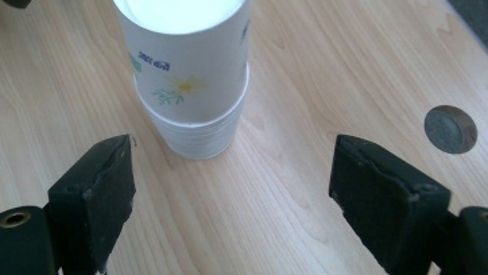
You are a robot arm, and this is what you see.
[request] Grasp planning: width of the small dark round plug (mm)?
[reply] 48 millimetres
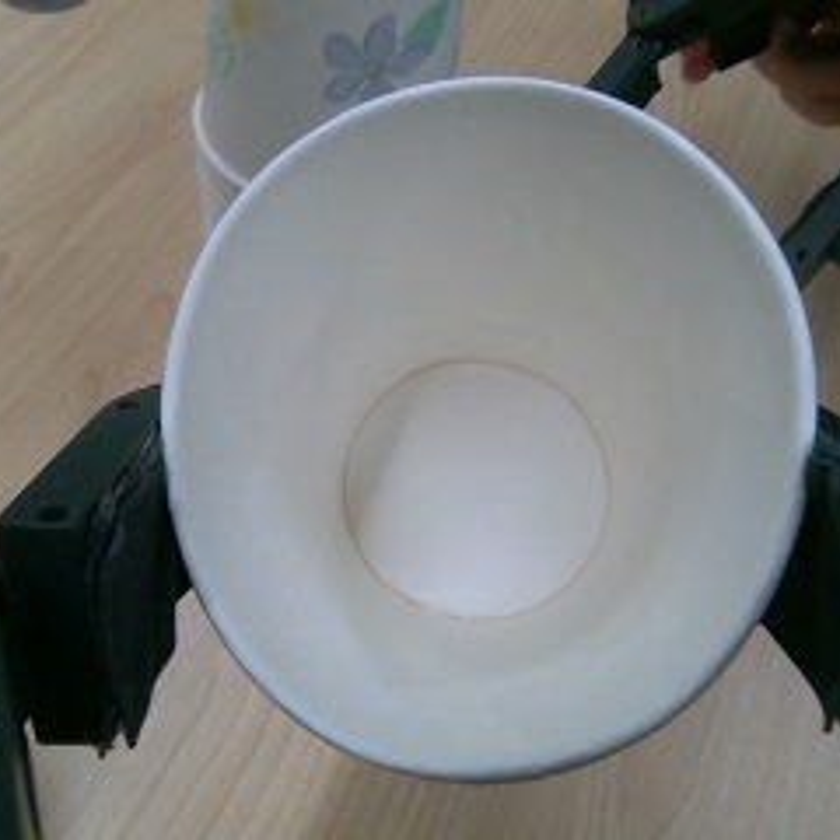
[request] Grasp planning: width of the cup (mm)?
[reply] 72 millimetres
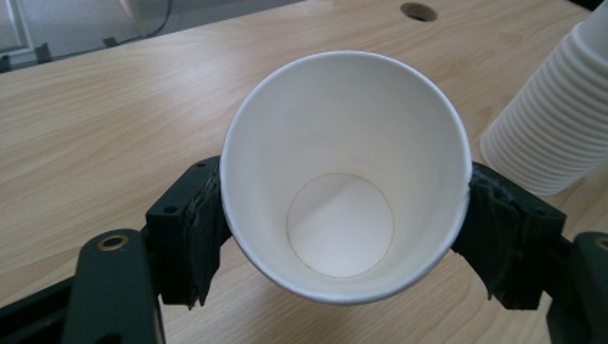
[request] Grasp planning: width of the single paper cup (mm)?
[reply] 69 millimetres
